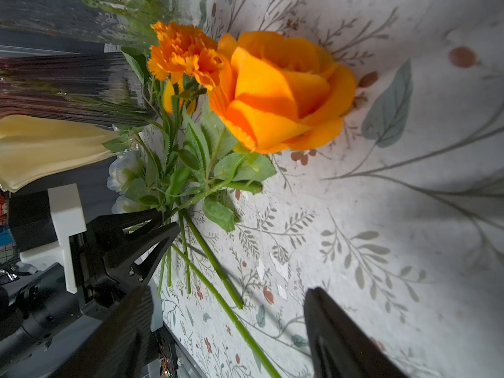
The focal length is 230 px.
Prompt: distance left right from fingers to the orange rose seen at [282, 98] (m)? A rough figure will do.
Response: right 0.02

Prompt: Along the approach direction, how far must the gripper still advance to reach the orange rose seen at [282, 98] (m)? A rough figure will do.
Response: 0.03

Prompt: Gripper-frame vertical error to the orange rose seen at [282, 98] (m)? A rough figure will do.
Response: up 0.07

